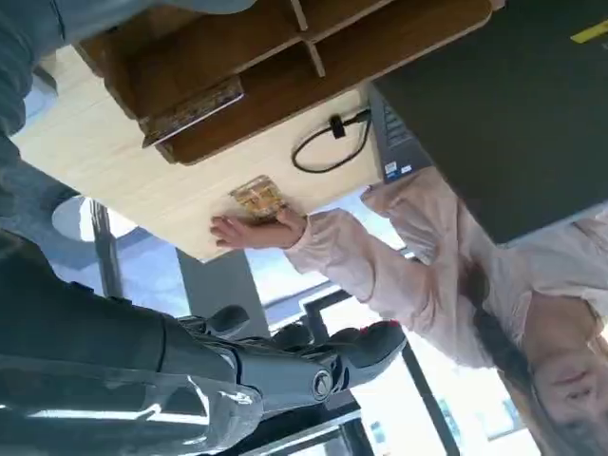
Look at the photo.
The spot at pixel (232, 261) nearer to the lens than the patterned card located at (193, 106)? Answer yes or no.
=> no
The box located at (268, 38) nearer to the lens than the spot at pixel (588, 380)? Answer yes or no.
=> yes
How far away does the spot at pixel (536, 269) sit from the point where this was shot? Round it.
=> 76 cm
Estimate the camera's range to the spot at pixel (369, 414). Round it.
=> 293 cm
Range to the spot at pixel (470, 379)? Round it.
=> 290 cm
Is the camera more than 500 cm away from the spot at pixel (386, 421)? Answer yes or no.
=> no
